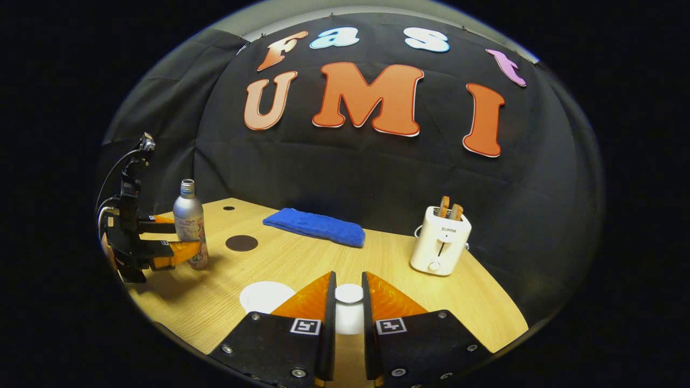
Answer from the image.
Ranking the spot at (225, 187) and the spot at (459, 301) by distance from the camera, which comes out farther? Between the spot at (459, 301) and the spot at (225, 187), the one that lies farther from the camera is the spot at (225, 187).
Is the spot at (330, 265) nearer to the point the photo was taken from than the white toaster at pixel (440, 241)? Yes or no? No.
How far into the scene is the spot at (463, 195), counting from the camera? From the lens, the spot at (463, 195) is about 475 millimeters away.
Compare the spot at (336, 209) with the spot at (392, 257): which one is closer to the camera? Weighing the spot at (336, 209) against the spot at (392, 257) for camera distance, the nearer is the spot at (392, 257).
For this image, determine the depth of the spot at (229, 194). Looking through the camera, the spot at (229, 194) is about 818 millimeters away.
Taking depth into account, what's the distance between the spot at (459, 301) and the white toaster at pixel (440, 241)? Taking depth into account, the spot at (459, 301) and the white toaster at pixel (440, 241) are 170 millimeters apart.
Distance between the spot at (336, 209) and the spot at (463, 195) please In the real scene, the spot at (336, 209) and the spot at (463, 195) are separated by 465 millimeters, point to point.
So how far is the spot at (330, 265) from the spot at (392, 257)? The straight-line distance between the spot at (330, 265) and the spot at (392, 257) is 187 millimeters.
